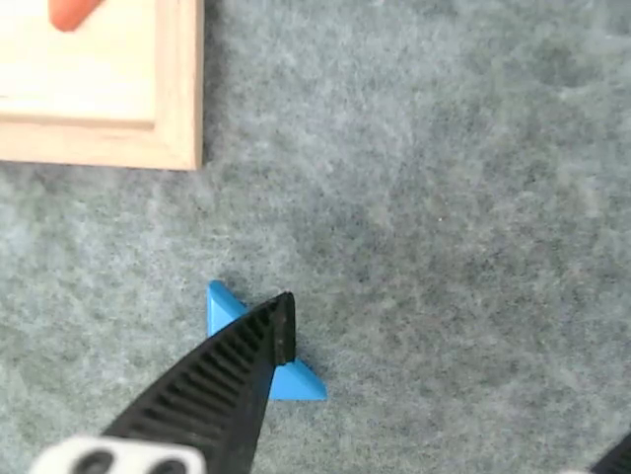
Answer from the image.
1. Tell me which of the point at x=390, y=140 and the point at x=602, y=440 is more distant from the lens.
point at x=602, y=440
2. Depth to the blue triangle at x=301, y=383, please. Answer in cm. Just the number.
13.9
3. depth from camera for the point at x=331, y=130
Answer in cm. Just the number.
13.3
